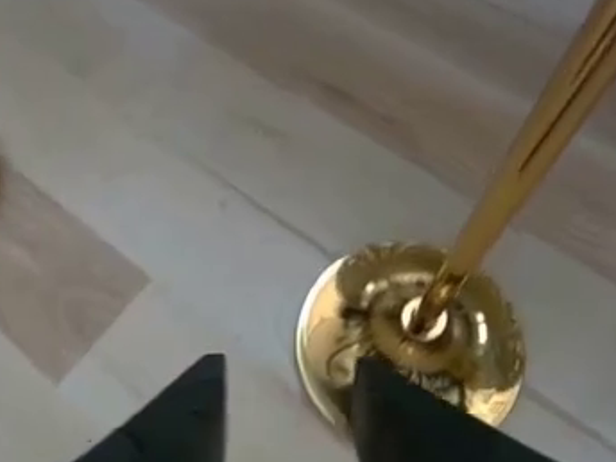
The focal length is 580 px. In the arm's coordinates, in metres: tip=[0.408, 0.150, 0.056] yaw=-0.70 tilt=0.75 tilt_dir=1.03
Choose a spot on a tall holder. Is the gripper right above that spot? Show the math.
Tall holder: at (403, 305)
Spot straight below the gripper: (304, 427)
Error right in the image ≈ 0.031 m
Error up in the image ≈ 0.034 m
Image right, in the arm's axes = (cos(yaw), sin(yaw)) = (cos(-0.70), sin(-0.70)) = (0.765, -0.644)
Image up, in the arm's axes = (-sin(yaw), cos(yaw)) = (0.644, 0.765)
Move = error right * image right + error up * image up = 0.031 * (0.765, -0.644) + 0.034 * (0.644, 0.765) = (0.046, 0.006) m
Goal = tip + move = (0.408, 0.150) + (0.046, 0.006) = (0.454, 0.156) m
Length of the move = sqrt(0.046^2 + 0.006^2) = 0.046 m
Lined up (within 0.02 m)? 0.046 >= 0.02, so no
